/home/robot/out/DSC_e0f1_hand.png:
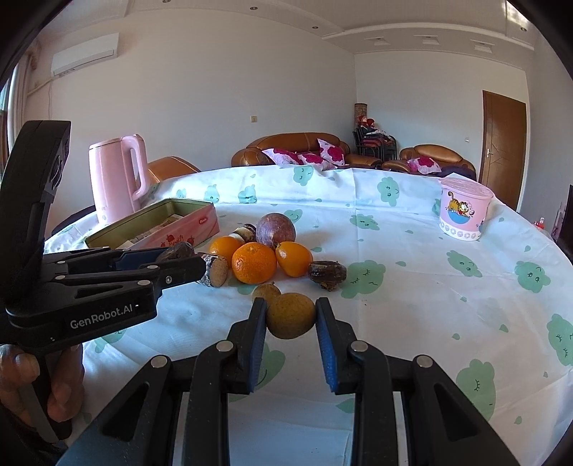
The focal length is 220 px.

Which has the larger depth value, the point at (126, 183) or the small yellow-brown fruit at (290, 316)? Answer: The point at (126, 183).
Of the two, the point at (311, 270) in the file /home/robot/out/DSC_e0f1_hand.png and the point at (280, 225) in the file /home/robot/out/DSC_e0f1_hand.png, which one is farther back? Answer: The point at (280, 225) in the file /home/robot/out/DSC_e0f1_hand.png.
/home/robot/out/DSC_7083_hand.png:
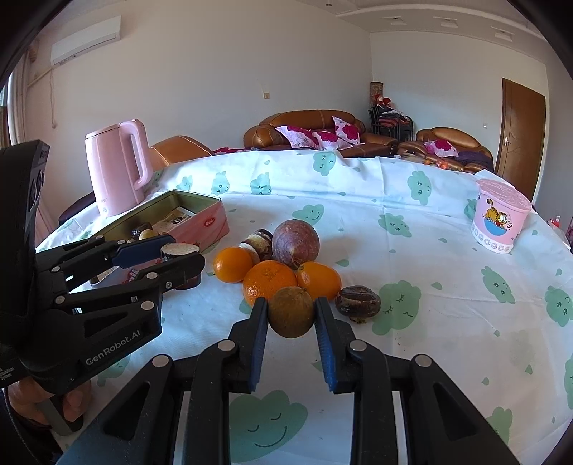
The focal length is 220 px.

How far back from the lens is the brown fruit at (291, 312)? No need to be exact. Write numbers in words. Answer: Eleven centimetres.
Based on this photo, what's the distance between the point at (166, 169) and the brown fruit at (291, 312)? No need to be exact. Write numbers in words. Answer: Fifty-three centimetres.
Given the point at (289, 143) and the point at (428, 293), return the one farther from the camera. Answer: The point at (289, 143).
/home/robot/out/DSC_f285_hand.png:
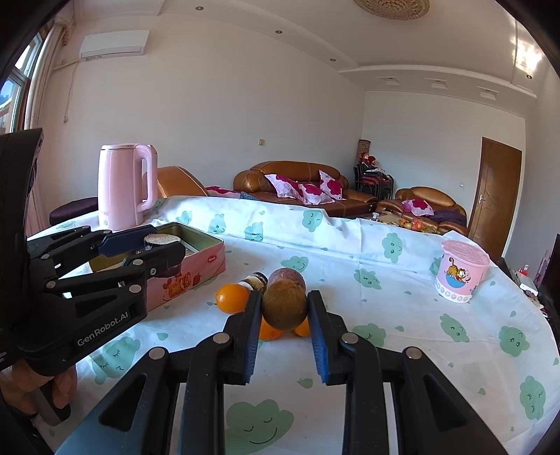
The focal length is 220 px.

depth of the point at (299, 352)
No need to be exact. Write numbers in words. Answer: Nineteen centimetres.
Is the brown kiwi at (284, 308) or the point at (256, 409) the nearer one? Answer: The brown kiwi at (284, 308).
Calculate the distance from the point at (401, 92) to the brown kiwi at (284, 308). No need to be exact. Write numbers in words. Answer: Four hundred ninety-one centimetres.
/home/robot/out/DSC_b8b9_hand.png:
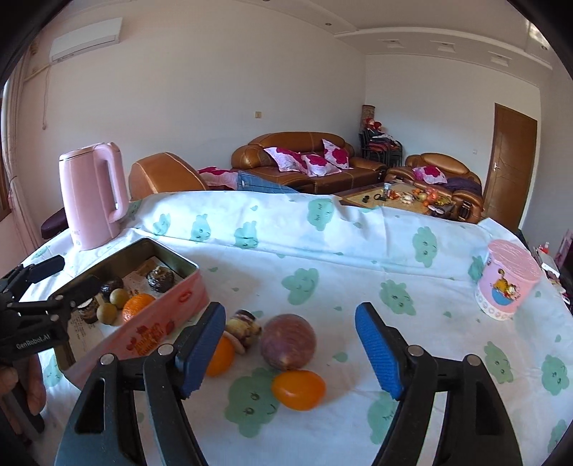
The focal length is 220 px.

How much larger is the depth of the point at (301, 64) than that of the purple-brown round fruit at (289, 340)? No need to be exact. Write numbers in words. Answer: Two hundred twenty-one centimetres.
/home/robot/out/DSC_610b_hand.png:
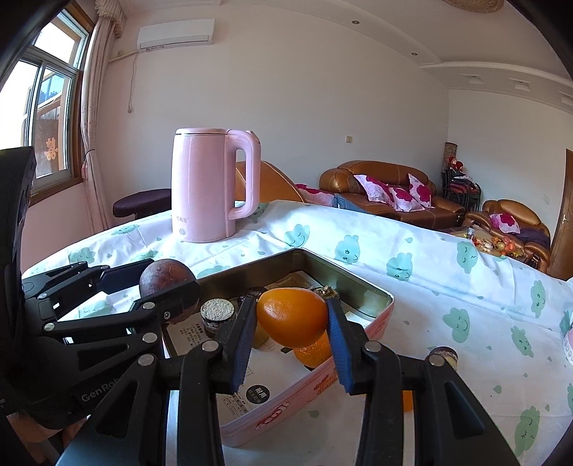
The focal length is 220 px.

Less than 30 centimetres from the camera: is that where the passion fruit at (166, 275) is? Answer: Yes.
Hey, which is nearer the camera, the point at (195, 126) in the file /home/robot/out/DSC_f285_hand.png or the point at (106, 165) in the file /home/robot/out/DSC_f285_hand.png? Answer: The point at (106, 165) in the file /home/robot/out/DSC_f285_hand.png.
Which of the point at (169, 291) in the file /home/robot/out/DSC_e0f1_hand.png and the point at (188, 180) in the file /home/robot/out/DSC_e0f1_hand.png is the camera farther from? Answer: The point at (188, 180) in the file /home/robot/out/DSC_e0f1_hand.png.
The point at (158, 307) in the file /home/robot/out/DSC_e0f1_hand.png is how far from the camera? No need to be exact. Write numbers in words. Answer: Nineteen centimetres.
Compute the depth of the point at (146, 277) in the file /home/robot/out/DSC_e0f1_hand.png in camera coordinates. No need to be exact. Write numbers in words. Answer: Ten centimetres.
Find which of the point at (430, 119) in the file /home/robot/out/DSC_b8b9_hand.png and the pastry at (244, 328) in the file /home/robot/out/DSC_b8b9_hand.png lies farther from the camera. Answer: The point at (430, 119) in the file /home/robot/out/DSC_b8b9_hand.png.
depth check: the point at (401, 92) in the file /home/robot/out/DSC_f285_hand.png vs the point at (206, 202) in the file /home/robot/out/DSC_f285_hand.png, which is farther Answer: The point at (401, 92) in the file /home/robot/out/DSC_f285_hand.png.
